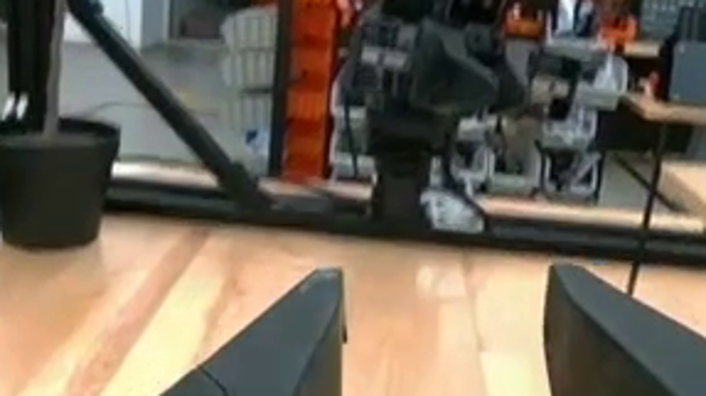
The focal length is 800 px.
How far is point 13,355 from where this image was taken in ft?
1.666

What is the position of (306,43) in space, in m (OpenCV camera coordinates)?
(-0.178, -0.594, 2.983)

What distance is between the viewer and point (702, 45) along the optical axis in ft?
7.616

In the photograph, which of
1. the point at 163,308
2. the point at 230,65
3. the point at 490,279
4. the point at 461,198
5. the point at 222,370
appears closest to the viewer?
the point at 222,370

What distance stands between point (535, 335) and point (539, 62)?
218mm

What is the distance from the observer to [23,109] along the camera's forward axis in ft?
2.442

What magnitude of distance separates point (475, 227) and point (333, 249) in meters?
0.144

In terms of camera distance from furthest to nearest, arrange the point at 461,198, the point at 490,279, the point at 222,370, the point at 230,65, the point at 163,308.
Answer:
the point at 230,65 → the point at 461,198 → the point at 490,279 → the point at 163,308 → the point at 222,370

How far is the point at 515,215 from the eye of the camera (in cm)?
82.3

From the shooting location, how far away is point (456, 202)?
0.792 m

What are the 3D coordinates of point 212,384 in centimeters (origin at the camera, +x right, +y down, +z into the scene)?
(-1.2, 1.6, 7.0)

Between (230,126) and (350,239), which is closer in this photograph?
(350,239)

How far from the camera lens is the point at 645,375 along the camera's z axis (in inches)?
2.88

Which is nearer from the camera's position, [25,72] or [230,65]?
[25,72]

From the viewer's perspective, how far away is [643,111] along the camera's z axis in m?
2.299

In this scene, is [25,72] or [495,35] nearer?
[495,35]

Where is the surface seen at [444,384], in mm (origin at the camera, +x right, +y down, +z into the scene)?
(59, 121, 514)

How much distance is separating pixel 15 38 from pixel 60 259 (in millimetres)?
226

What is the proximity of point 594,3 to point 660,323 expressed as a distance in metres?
2.406

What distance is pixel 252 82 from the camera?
10.275 ft

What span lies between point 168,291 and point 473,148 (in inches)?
76.64

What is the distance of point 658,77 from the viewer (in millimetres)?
2443

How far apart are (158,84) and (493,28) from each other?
1.083 feet
